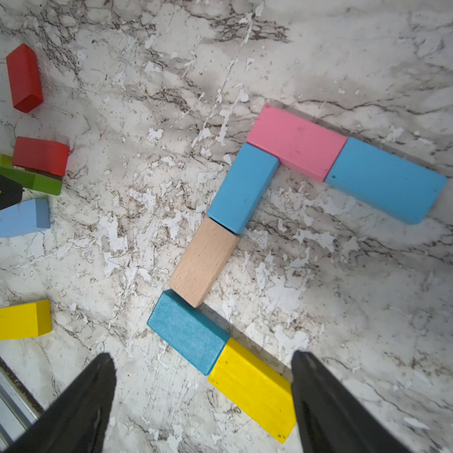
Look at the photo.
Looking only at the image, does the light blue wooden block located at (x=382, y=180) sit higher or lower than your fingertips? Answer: higher
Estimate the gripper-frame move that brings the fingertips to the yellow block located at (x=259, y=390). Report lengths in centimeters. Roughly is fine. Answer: 4 cm right, 8 cm down, 4 cm forward
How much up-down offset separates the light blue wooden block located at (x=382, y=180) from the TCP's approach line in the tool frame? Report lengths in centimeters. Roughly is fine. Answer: 4 cm up
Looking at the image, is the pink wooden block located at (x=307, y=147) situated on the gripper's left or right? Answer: right
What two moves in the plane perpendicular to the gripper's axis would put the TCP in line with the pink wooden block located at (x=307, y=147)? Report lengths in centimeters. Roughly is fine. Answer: 7 cm right, 6 cm up
